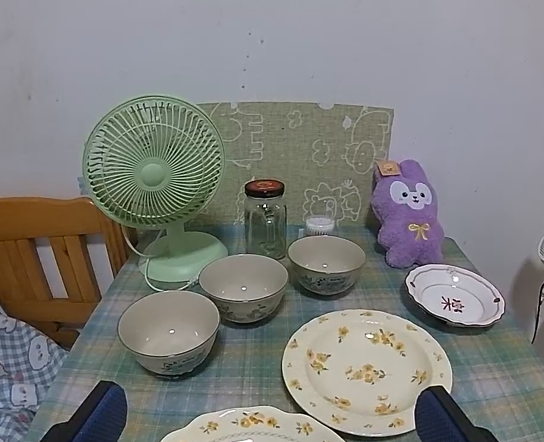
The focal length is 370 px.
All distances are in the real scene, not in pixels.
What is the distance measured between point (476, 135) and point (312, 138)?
36.9 cm

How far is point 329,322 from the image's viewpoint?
0.465m

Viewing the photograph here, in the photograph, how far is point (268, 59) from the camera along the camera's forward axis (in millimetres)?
666

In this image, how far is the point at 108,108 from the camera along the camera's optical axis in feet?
2.276

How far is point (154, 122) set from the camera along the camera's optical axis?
1.595 ft

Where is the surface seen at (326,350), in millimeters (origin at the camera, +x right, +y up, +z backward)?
(71, -164, -442)

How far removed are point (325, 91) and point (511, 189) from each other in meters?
0.502

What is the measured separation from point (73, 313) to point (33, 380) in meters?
0.234

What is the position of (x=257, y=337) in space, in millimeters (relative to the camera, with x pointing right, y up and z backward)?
(-20, -161, -488)

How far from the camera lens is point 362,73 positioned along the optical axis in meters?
0.673

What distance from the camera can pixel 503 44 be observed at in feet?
2.036

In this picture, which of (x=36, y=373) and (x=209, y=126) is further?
(x=36, y=373)

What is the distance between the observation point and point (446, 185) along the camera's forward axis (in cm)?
75.5

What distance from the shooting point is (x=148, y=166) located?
1.614ft

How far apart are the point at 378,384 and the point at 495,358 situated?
0.642ft

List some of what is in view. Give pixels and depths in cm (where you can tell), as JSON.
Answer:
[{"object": "red motif", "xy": [453, 303], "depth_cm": 54.2}, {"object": "small white container", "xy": [319, 224], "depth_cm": 66.4}, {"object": "wooden chair", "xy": [10, 247], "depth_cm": 78.5}, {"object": "glass jar", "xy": [265, 218]}, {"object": "round yellow-flowered plate", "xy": [365, 372], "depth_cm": 41.3}, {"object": "purple plush toy", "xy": [408, 211], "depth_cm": 65.7}]

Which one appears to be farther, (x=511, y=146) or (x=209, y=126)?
(x=511, y=146)

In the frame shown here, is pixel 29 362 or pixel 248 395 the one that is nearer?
pixel 248 395
